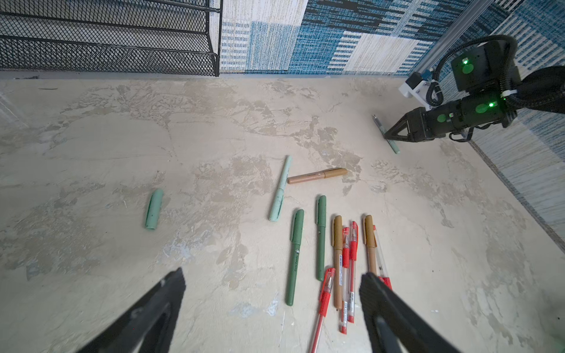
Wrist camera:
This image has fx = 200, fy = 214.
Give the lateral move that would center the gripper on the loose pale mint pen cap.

left by 0.169 m

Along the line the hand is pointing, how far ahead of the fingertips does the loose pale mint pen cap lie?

0.178 m

